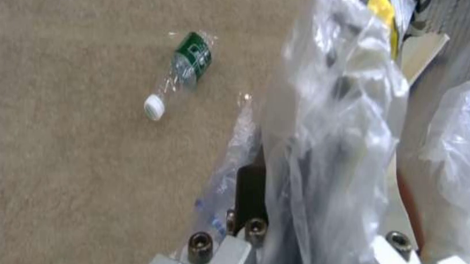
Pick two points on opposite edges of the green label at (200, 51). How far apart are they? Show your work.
Actual size ≈ 4.4 cm
Opposite edges: (188, 60), (207, 46)
Size in the image = √((207 − 188)² + (60 − 46)²) = 24 px
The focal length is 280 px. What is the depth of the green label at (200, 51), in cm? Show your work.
Depth = focal length × actual size ÷ size in the image = 280 × 4.4 ÷ 24 = 51.3 cm
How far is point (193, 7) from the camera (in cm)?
58.2
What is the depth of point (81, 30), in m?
0.478
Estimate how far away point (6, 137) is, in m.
0.396
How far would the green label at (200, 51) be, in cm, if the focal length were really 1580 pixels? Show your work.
Depth = focal length × actual size ÷ size in the image = 1580 × 4.4 ÷ 24 = 289.7 cm
